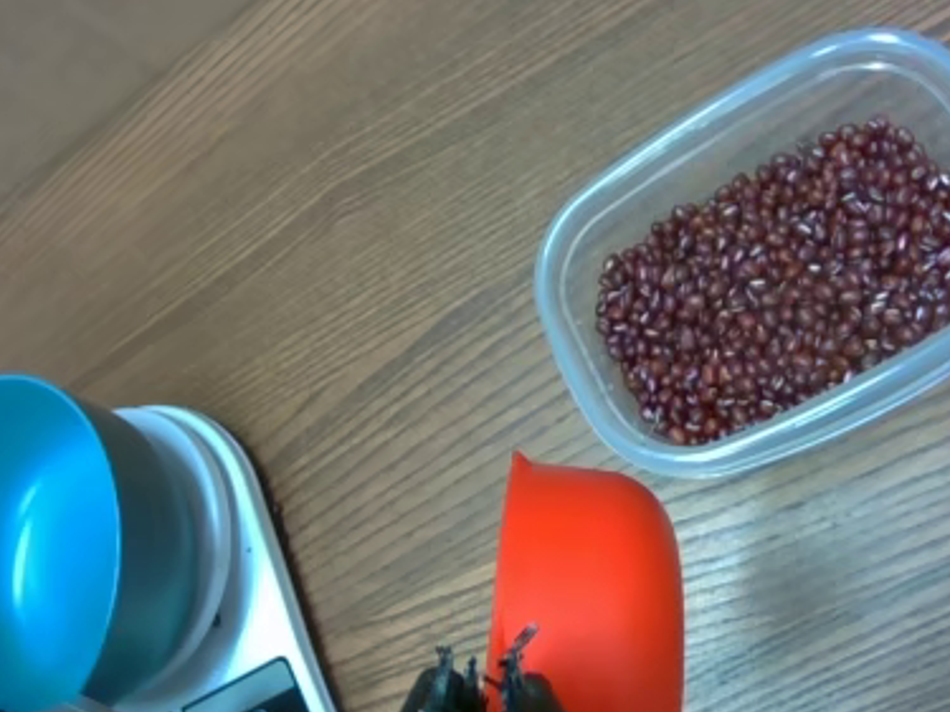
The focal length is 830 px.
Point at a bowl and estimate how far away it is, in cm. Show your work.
Location: (870, 72)
Endpoints: (702, 105), (887, 410)
Size in pixels = √((887 - 702)² + (410 - 105)²) = 357 px
True size ≈ 12.1 cm
Distance = focal length × true size / size in pixels = 830 × 12.1 / 357 = 28.1 cm
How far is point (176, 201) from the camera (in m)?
0.49
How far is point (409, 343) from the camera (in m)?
0.41
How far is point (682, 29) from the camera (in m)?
0.38
